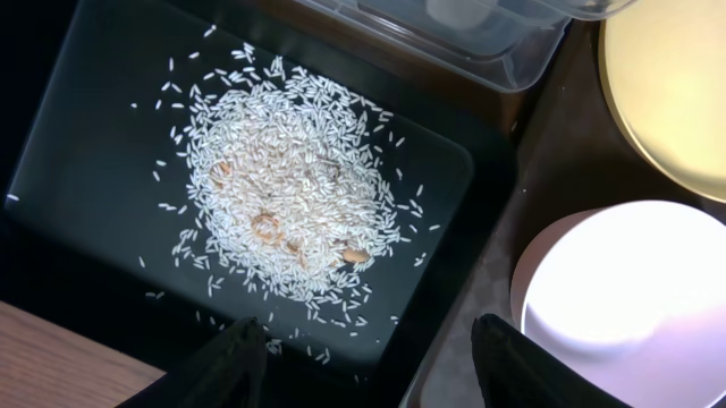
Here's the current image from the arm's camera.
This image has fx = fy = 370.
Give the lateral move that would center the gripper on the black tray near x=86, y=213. 16.8 cm left.
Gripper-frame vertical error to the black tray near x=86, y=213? 3.0 cm down.
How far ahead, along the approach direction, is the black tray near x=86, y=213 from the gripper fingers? 12.4 cm.
